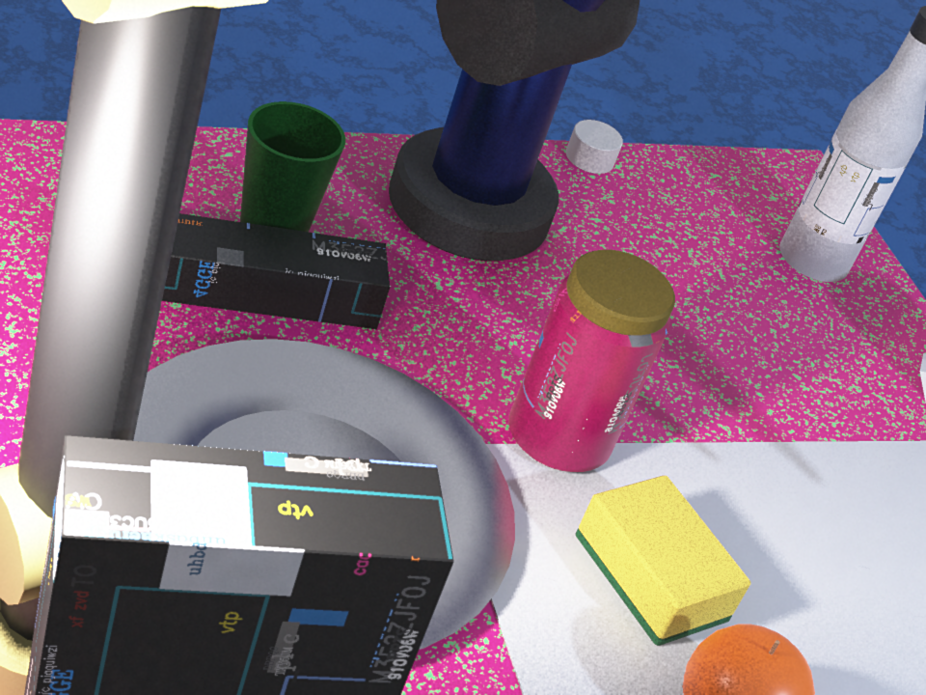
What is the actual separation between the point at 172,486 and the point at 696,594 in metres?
0.398

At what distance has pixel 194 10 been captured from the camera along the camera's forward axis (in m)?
0.623

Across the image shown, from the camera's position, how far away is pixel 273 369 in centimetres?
109.0

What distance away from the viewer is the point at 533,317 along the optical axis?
1221 millimetres

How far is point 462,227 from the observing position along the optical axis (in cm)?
122.9

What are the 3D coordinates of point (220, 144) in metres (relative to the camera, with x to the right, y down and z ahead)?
(-0.184, -0.154, 1.275)

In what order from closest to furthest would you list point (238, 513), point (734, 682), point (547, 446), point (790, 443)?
1. point (238, 513)
2. point (734, 682)
3. point (547, 446)
4. point (790, 443)

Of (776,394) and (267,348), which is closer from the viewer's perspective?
(267,348)

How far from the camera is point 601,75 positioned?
2.854 metres

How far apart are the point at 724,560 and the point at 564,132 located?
5.672 feet

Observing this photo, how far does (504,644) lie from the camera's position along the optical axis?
3.244 ft

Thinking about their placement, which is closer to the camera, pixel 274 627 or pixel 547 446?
pixel 274 627

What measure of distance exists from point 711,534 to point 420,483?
0.338 meters

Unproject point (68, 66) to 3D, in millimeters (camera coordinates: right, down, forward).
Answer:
(-579, -412, 2470)

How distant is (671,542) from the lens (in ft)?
3.376

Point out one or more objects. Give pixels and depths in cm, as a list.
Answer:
- jar [591,360]: 103.8 cm
- cup [283,177]: 114.1 cm

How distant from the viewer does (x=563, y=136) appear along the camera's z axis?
8.805 ft

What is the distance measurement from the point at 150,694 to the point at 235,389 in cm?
33.2
